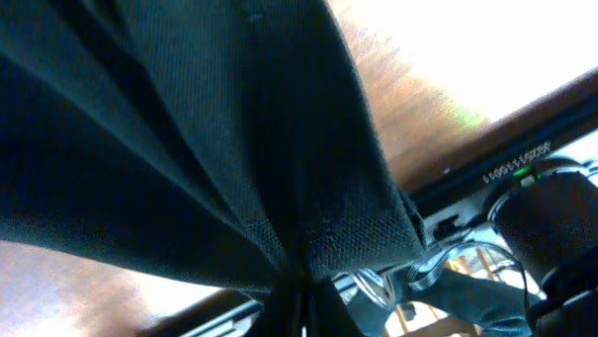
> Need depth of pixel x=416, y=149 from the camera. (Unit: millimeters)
Maybe 219mm.
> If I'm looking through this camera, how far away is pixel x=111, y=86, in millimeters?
Close to 157mm.
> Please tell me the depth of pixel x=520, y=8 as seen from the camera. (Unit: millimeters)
The camera is 163mm from pixel x=520, y=8.
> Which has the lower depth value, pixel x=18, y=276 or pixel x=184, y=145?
The nearer one is pixel x=184, y=145.
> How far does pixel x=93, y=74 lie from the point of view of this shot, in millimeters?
Somewhere near 153mm.
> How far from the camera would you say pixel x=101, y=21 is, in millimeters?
About 140mm.
